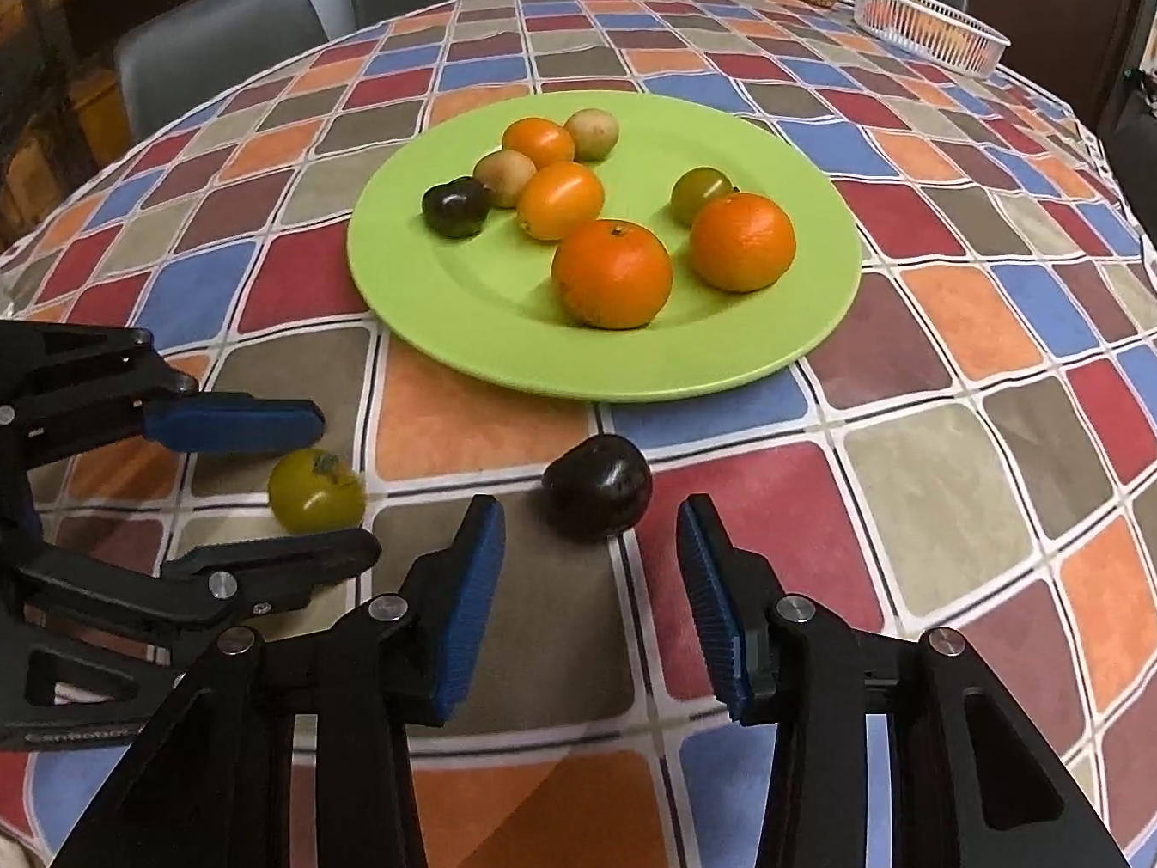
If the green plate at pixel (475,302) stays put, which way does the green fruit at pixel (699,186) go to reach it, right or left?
left
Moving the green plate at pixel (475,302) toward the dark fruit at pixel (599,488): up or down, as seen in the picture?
down
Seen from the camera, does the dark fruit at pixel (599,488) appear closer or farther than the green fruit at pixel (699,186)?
closer
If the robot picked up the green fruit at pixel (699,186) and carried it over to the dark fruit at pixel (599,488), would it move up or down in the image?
down
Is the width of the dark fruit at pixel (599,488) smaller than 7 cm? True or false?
true
